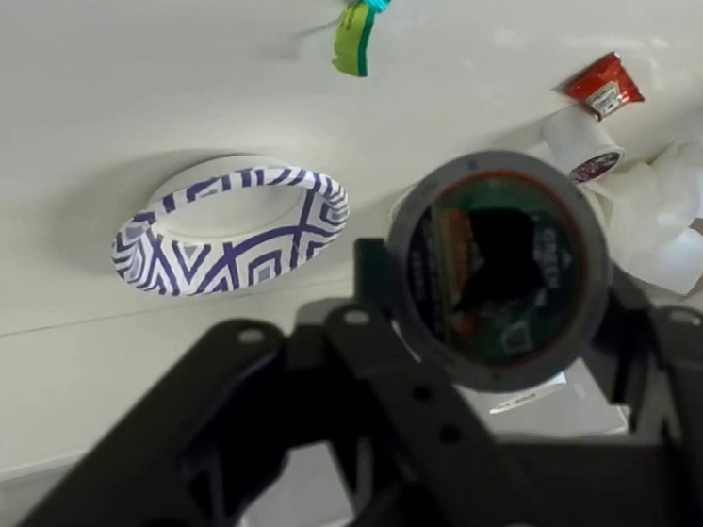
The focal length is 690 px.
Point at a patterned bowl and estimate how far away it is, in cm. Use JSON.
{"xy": [244, 216], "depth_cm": 46.3}
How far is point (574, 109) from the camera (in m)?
0.484
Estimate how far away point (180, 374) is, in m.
0.106
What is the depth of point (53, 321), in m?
0.528
